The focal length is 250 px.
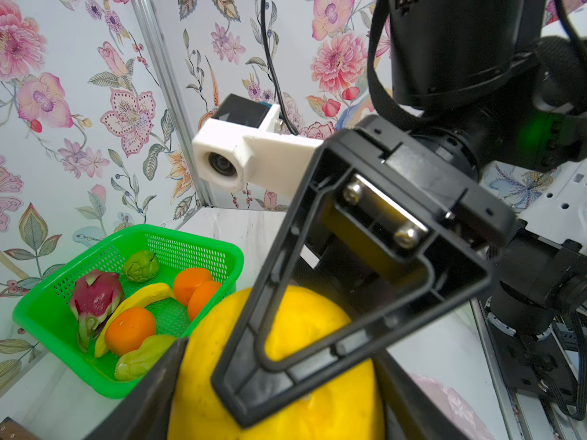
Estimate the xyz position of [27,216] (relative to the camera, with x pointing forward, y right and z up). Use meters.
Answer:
(0.439, -0.513, 0.007)

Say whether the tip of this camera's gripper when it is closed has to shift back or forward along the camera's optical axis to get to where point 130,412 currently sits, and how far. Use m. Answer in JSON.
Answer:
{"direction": "back", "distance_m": 0.040}

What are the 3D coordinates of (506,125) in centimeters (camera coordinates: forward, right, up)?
(15.7, 12.7, 5.3)

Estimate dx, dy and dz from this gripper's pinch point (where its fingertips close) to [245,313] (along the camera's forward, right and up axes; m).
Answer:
(-0.025, -0.006, 0.024)

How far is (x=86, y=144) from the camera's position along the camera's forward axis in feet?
1.717

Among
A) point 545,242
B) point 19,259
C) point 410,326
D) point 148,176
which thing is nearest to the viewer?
point 410,326

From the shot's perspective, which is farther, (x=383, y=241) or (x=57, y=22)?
(x=57, y=22)

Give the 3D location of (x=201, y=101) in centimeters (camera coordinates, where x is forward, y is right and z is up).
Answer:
(69.8, -27.2, 32.6)

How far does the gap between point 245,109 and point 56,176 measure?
1.893ft

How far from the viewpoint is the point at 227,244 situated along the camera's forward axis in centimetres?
46.4

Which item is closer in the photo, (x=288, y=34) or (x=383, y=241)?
(x=383, y=241)

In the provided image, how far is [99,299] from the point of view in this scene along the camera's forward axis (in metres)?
0.435

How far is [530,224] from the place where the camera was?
31.8cm

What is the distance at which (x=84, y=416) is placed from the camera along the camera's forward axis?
34.5cm

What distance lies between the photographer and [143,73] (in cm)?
62.7

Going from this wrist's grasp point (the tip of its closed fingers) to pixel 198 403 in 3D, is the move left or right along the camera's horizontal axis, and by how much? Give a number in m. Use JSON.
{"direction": "left", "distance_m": 0.018}

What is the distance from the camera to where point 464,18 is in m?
0.110

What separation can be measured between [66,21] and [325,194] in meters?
0.718

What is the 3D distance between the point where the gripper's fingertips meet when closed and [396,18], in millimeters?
161

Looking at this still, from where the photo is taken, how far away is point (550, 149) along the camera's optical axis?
15.0 cm

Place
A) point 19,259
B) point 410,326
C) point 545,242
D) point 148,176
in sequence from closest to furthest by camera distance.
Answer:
point 410,326 < point 545,242 < point 19,259 < point 148,176

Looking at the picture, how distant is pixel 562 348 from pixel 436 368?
161 mm

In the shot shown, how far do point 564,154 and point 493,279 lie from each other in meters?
0.131

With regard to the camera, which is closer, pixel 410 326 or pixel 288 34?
pixel 410 326

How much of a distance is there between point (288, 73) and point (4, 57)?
0.537m

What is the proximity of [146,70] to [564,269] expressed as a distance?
34.78 inches

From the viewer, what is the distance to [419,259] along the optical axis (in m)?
0.076
